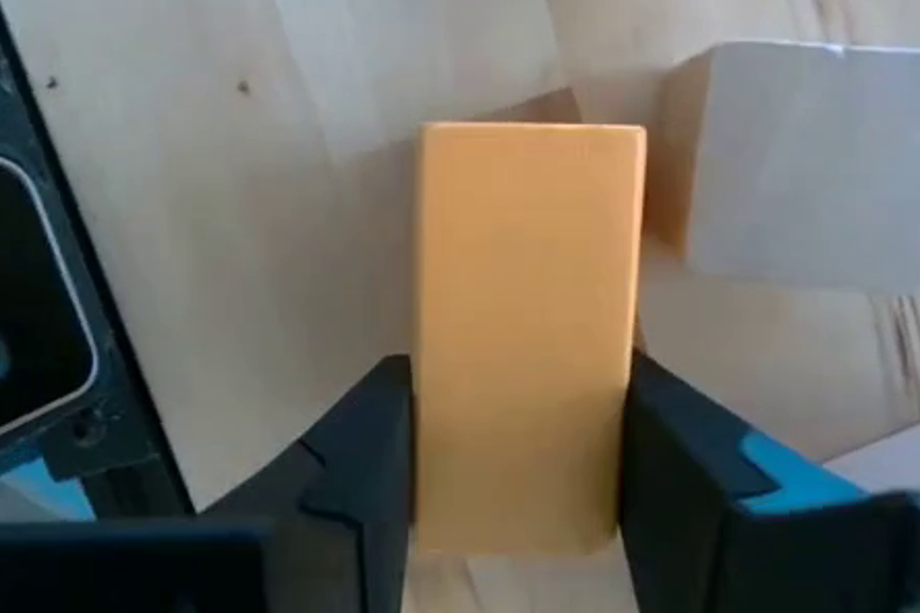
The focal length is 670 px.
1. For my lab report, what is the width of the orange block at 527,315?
About 28 mm, judging by the image.
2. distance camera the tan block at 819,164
Somewhere near 81 mm.
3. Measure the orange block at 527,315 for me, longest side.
Around 58 mm long.
